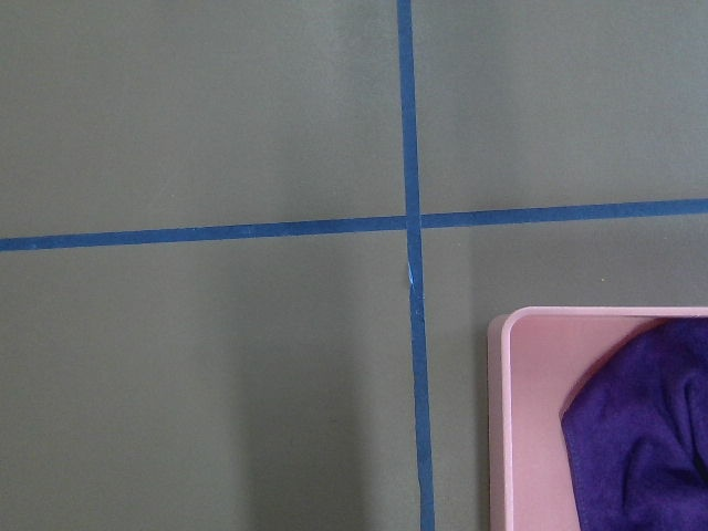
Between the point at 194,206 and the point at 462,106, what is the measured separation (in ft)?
0.687

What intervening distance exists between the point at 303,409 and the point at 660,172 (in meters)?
0.300

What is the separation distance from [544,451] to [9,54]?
1.635ft

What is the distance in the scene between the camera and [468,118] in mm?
365

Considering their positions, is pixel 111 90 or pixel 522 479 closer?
pixel 522 479

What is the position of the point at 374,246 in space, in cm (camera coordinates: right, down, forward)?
(1.4, -1.3, 36.8)

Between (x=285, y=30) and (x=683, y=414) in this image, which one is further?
(x=285, y=30)

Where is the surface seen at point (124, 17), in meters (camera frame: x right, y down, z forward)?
(-0.177, -0.189, 0.391)

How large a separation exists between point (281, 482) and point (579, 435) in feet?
0.682

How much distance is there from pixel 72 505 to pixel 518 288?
0.366m

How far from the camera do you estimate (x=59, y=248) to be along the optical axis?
0.390 meters

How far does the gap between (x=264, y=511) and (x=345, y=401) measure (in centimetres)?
10.0

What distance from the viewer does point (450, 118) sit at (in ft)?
1.200

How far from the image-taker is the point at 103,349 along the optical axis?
15.12 inches

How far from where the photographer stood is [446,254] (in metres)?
0.363

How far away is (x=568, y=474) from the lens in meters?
0.346

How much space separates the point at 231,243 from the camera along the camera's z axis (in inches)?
14.87

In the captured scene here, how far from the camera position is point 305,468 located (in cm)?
36.8

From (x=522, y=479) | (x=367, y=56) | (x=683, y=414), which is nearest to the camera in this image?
(x=683, y=414)

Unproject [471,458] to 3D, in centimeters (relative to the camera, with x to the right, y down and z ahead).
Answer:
(8.1, 13.6, 35.7)

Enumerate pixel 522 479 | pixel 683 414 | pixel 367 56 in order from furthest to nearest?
pixel 367 56 > pixel 522 479 > pixel 683 414

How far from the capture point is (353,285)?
0.368m

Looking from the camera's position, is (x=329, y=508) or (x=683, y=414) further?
(x=329, y=508)
